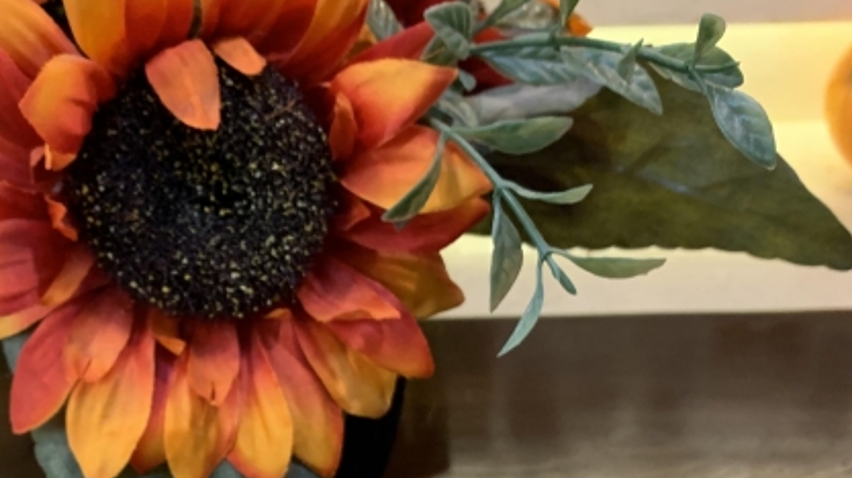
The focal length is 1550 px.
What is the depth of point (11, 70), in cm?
32.2
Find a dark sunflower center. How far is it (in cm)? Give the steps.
Position in the image: (205, 197)
Edge pixels: (70, 205), (332, 190)
Size in pixels = √((332 − 70)² + (205 − 190)²) = 262 px
Physical size ≈ 5.7 cm
Distance from the camera = focal length × physical size ÷ size in pixels = 1550 × 5.7 ÷ 262 = 33.7 cm
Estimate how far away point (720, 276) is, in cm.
54.6
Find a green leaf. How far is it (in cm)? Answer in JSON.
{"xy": [675, 186], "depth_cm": 38.8}
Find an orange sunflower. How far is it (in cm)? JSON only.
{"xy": [191, 197], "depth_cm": 33.4}
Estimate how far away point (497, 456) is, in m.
0.466
